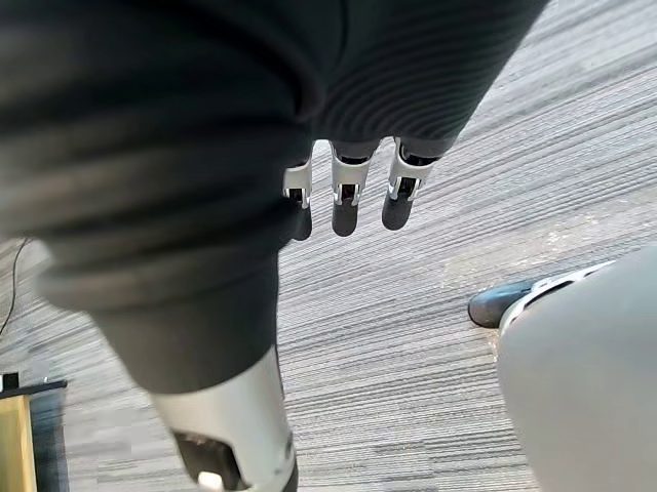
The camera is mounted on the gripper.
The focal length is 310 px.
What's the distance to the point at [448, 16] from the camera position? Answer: 0.056 m
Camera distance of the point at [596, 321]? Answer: 0.157 m
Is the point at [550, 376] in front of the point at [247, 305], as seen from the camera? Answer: no
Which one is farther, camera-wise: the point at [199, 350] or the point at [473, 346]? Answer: the point at [473, 346]
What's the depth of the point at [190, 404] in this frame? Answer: 0.063 m
